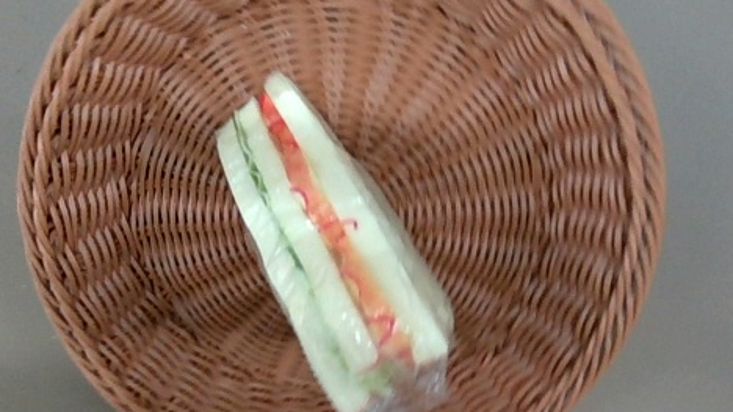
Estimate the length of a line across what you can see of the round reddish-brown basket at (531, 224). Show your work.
Real span ~ 28.5 cm
Edges: (18, 186), (663, 186)
Span in the image = 663 - 18 = 645 px
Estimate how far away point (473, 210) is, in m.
0.31
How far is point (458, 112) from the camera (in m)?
0.29
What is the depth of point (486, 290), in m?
0.33
